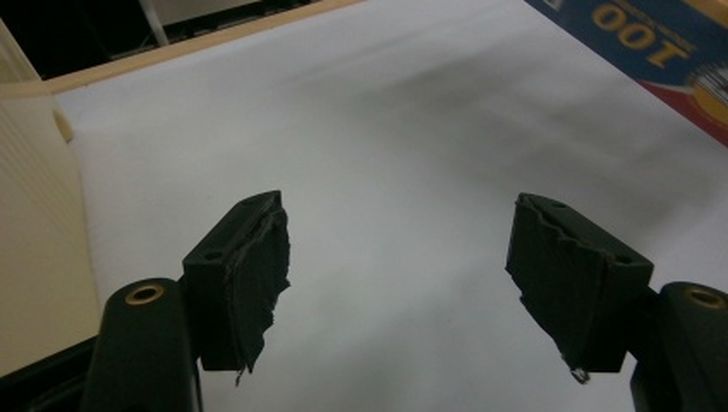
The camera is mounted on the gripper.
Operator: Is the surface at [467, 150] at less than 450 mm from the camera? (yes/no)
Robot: yes
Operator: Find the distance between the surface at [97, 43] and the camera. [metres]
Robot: It's 1.483 m away.
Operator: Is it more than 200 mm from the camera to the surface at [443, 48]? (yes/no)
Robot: yes
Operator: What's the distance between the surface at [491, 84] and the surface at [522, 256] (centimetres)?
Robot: Approximately 26.8 cm.
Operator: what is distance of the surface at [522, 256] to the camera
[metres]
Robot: About 0.097 m from the camera.
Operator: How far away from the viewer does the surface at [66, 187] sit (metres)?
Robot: Depth: 0.231 m.
